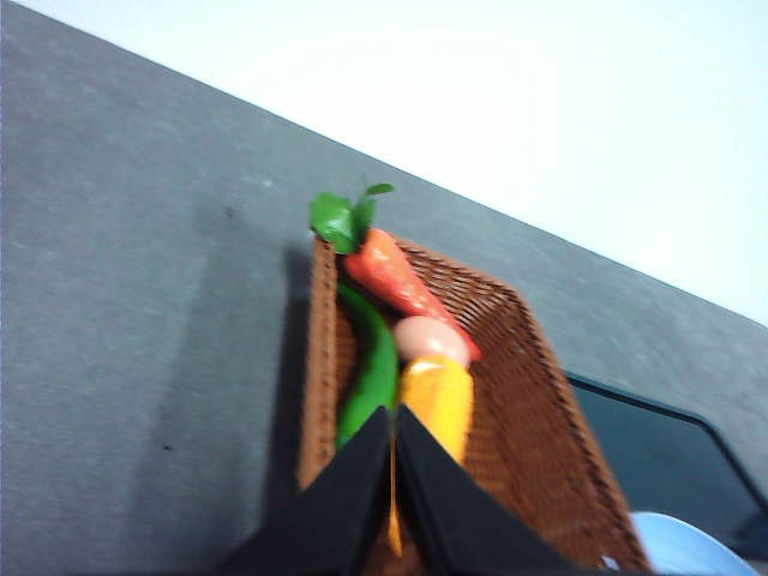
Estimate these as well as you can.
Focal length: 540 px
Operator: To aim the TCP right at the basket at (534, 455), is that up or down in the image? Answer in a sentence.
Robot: To point right at the basket at (534, 455), the image-frame shift for the gripper is down.
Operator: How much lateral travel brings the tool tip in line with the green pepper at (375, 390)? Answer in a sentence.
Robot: Relative to the jaws, the side-to-side position of the green pepper at (375, 390) is 1.2 centimeters to the left.
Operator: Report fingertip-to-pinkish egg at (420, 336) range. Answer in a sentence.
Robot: Measured at the fingertips, my distance to the pinkish egg at (420, 336) is 26.3 centimeters.
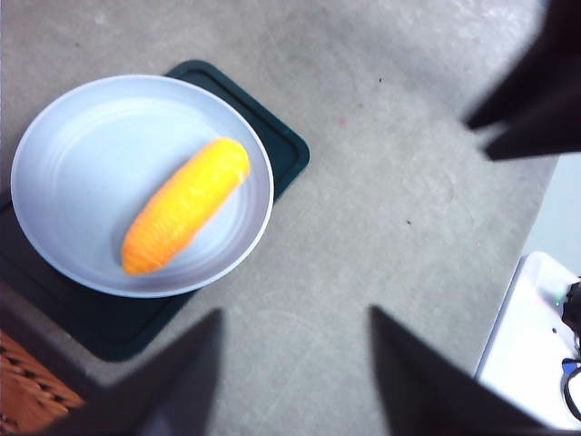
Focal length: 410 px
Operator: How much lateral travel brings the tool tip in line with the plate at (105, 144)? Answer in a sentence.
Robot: Relative to the jaws, the side-to-side position of the plate at (105, 144) is 16.9 centimeters to the left.
